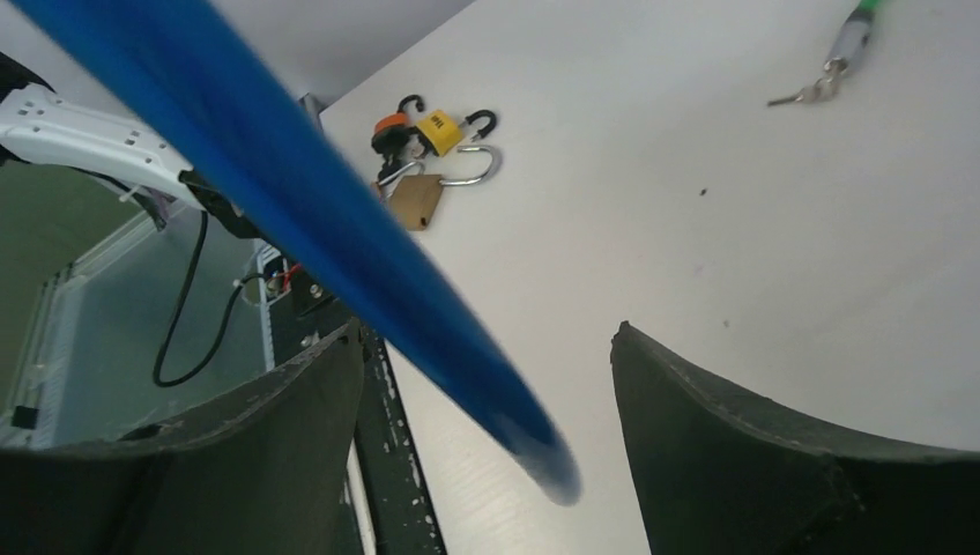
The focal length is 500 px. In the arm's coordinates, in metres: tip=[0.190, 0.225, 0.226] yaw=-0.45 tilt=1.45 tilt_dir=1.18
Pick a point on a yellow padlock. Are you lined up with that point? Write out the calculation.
Yellow padlock: at (437, 132)
Going straight down, the gripper lands at: (643, 464)
Offset right in the image ≈ -0.158 m
Offset up in the image ≈ 0.350 m
Image right, in the arm's axes = (cos(yaw), sin(yaw)) = (cos(-0.45), sin(-0.45)) = (0.900, -0.435)
Image up, in the arm's axes = (-sin(yaw), cos(yaw)) = (0.435, 0.900)
Move = offset right × image right + offset up × image up = -0.158 × (0.900, -0.435) + 0.350 × (0.435, 0.900) = (0.010, 0.384) m
Goal = tip + move = (0.190, 0.225) + (0.010, 0.384) = (0.200, 0.609) m
Length of the move = √(0.010² + 0.384²) = 0.384 m
Lined up (within 0.02 m)? 0.384 ≥ 0.02, so no
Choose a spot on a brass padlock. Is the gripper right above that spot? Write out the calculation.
Brass padlock: at (413, 199)
Going straight down, the gripper lands at: (643, 464)
Offset right in the image ≈ -0.189 m
Offset up in the image ≈ 0.275 m
Image right, in the arm's axes = (cos(yaw), sin(yaw)) = (cos(-0.45), sin(-0.45)) = (0.900, -0.435)
Image up, in the arm's axes = (-sin(yaw), cos(yaw)) = (0.435, 0.900)
Move = offset right × image right + offset up × image up = -0.189 × (0.900, -0.435) + 0.275 × (0.435, 0.900) = (-0.050, 0.330) m
Goal = tip + move = (0.190, 0.225) + (-0.050, 0.330) = (0.140, 0.555) m
Length of the move = √((-0.050)² + 0.330²) = 0.334 m
Lined up (within 0.02 m)? 0.334 ≥ 0.02, so no
